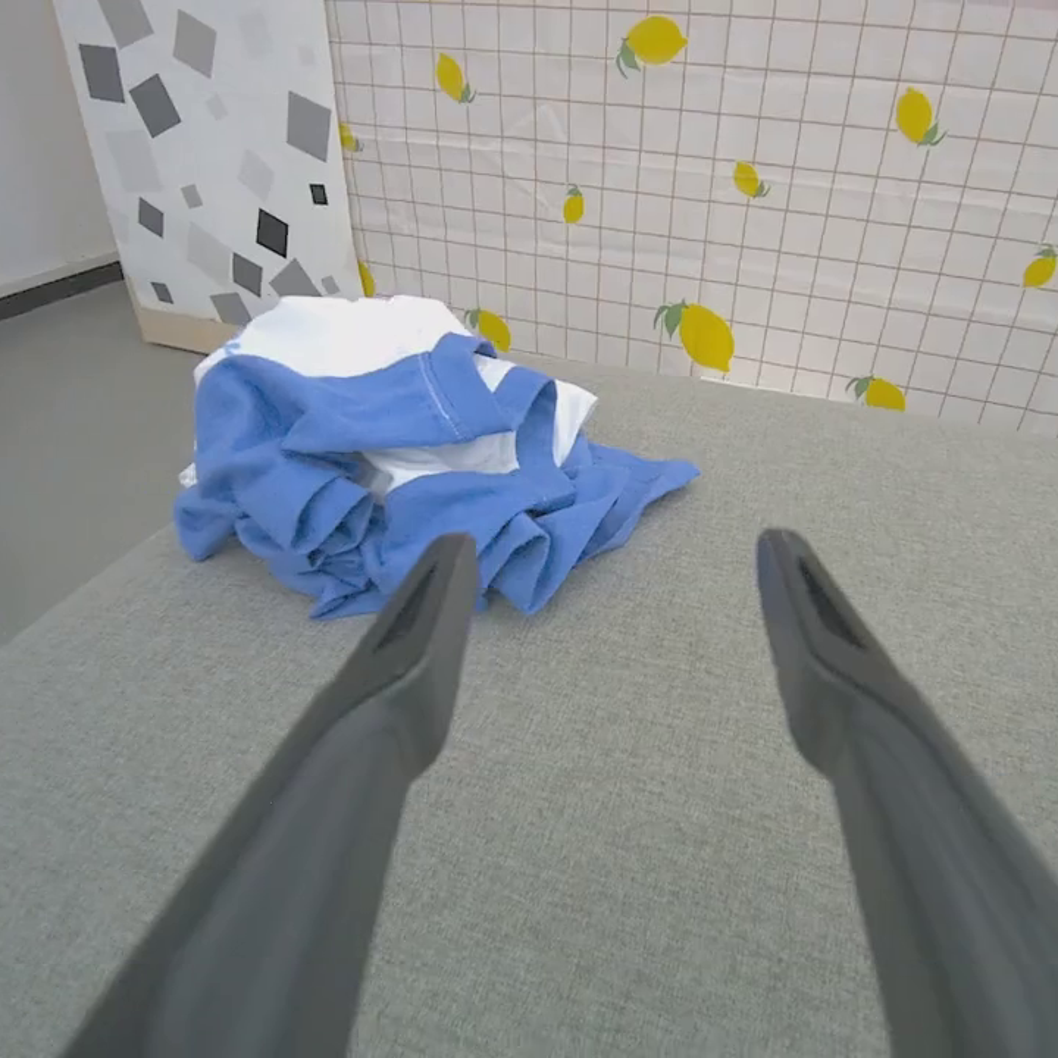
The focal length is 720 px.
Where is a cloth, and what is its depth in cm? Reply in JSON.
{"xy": [290, 423], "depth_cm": 29.9}
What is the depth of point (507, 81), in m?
0.919
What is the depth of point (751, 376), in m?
1.011
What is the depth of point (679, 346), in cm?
103.0
